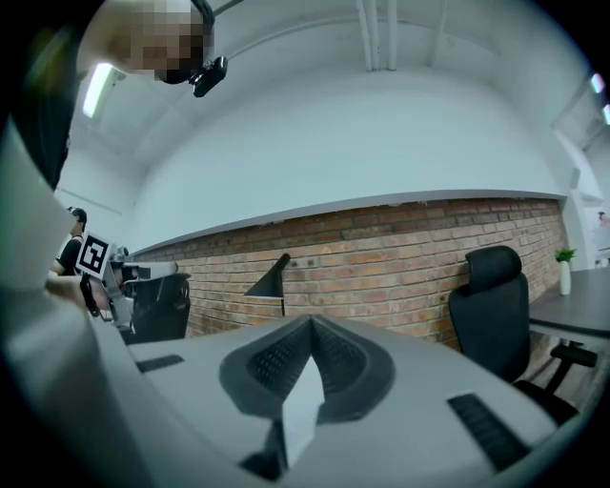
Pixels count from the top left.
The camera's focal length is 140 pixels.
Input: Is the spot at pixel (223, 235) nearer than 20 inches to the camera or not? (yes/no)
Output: No.
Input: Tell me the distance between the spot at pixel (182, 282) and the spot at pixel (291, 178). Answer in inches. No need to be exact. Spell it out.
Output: Thirty inches.
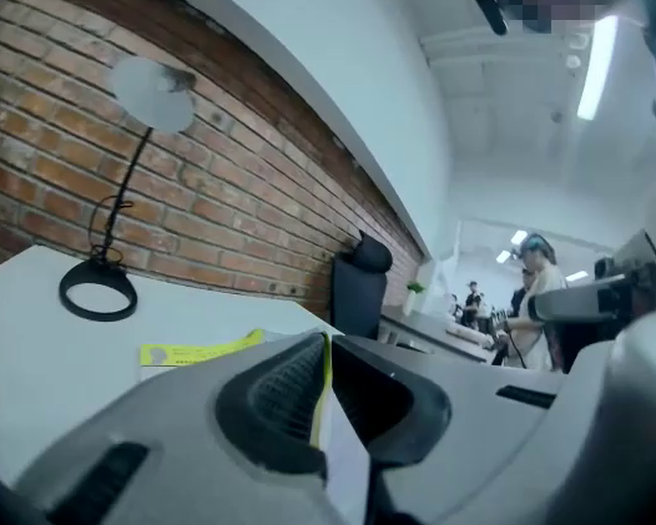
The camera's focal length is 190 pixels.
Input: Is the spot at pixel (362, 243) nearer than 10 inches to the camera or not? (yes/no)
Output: No.
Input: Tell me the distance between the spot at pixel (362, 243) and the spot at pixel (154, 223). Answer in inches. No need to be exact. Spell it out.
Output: Thirty-one inches.
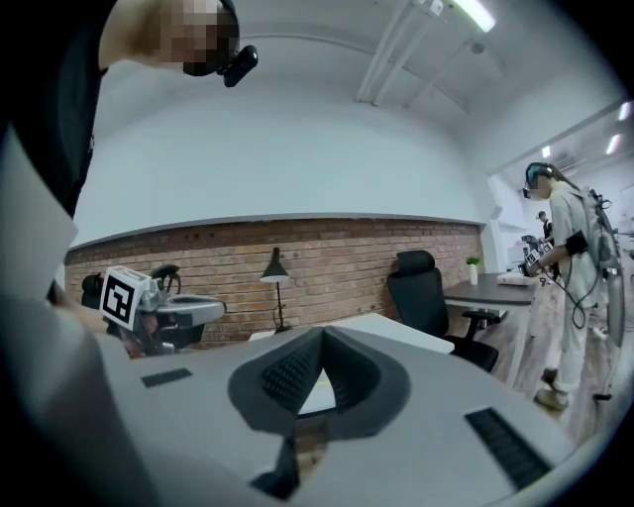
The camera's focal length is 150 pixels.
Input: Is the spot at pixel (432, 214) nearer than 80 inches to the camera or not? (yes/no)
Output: Yes.
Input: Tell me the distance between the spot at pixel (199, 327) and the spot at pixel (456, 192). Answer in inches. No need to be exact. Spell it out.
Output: Eighty-eight inches.
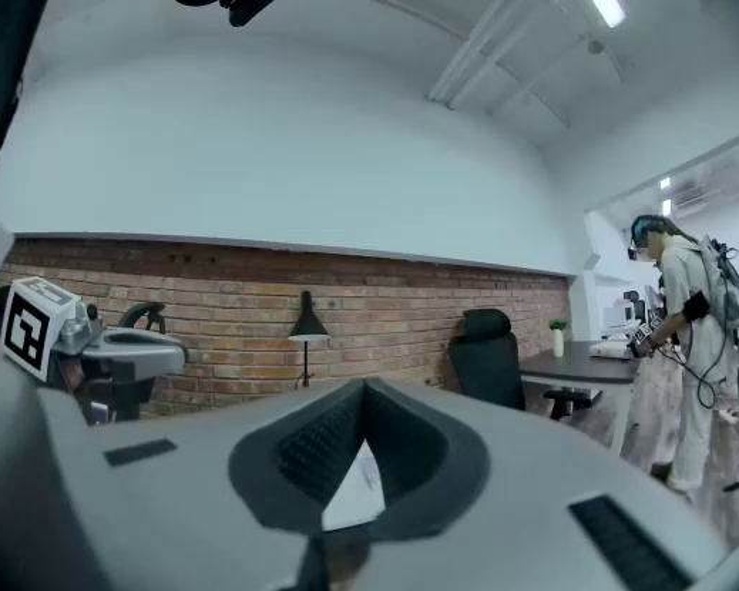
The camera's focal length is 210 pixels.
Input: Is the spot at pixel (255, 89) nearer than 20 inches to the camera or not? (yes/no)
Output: No.
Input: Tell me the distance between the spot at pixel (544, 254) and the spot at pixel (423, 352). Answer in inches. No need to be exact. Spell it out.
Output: Fifty-six inches.
